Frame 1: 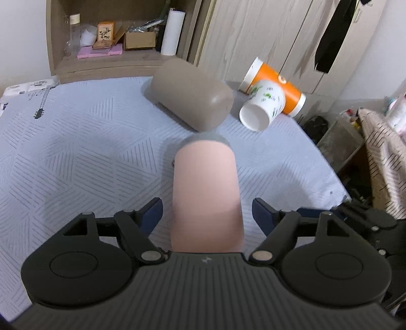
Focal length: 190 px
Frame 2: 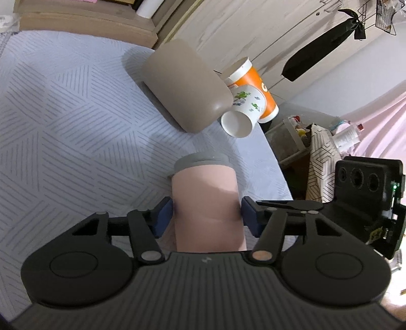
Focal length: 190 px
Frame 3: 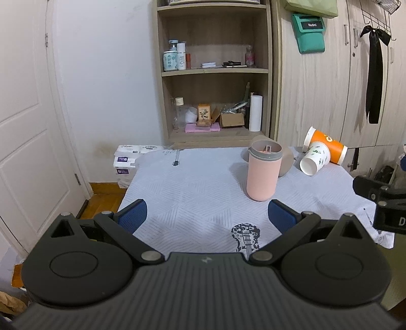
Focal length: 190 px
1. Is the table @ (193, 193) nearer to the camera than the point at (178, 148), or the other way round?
The closer one is the table @ (193, 193).
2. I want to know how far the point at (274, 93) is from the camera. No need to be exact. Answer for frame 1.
Looks like 12 inches.
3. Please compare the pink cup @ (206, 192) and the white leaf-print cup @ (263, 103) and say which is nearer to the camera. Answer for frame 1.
The pink cup is the nearer one.
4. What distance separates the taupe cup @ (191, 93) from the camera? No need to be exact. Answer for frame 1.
Around 9 inches.
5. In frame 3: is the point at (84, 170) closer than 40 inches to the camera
No
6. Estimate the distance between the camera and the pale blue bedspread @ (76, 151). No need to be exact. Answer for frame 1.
Estimated at 8 inches.
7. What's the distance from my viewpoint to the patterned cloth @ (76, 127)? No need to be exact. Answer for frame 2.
6 inches or so.
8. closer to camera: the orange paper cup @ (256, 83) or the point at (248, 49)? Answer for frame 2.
That's the orange paper cup @ (256, 83).
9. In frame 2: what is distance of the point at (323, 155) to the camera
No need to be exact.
It's roughly 25 inches from the lens.
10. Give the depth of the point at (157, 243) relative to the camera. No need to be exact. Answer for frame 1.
Maybe 6 inches.
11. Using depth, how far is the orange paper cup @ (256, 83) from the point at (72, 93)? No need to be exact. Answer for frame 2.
I get 12 inches.
